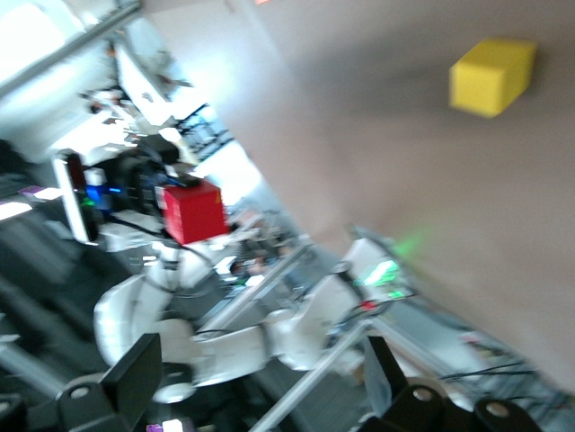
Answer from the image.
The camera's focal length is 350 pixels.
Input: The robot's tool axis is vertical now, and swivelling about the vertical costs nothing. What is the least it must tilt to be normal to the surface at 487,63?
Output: 90 degrees
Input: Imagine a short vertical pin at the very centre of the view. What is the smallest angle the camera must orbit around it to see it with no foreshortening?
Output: 12 degrees
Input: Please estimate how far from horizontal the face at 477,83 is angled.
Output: 6 degrees
